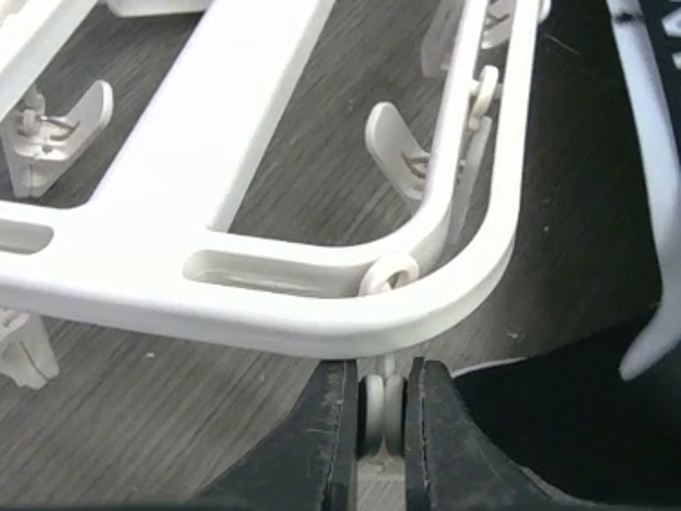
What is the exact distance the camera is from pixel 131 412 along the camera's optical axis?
0.24m

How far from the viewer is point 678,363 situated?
152 mm

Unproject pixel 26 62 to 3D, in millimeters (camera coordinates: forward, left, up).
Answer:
(179, 69, 43)

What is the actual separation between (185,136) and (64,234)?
0.03 m

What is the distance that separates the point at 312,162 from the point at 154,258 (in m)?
0.15

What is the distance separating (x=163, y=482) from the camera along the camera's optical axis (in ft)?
0.77

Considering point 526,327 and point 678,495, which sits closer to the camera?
point 678,495

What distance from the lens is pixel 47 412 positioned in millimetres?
236

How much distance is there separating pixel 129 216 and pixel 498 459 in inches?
3.14

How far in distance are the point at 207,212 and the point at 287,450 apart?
0.06 metres

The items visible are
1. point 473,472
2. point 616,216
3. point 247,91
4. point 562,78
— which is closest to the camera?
point 473,472

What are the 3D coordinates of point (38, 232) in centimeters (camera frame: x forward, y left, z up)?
(14.3, 5.3, 0.4)

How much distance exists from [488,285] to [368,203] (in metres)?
0.15

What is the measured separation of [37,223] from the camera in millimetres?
142

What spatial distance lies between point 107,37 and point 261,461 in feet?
0.76

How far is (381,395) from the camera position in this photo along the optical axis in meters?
0.12

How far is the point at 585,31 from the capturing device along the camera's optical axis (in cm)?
32.3

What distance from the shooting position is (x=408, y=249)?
135mm

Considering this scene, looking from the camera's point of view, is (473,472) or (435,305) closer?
(473,472)

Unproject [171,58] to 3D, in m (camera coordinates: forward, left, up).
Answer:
(0.288, 0.060, 0.070)

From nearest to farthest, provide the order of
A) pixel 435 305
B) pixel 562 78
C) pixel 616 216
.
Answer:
pixel 435 305 → pixel 616 216 → pixel 562 78

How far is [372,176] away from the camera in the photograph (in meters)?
0.28

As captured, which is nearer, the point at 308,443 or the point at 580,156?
the point at 308,443
